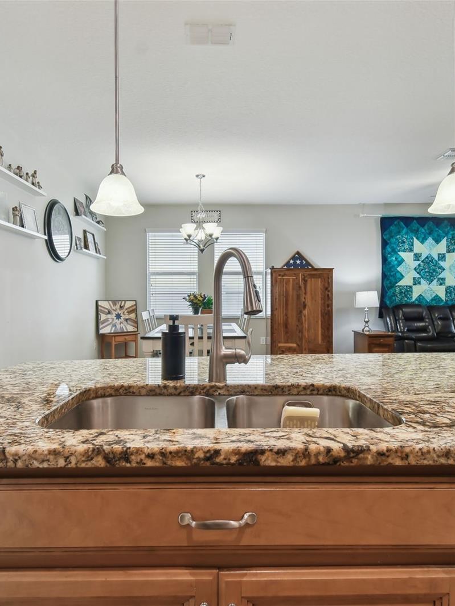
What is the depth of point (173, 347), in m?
1.247
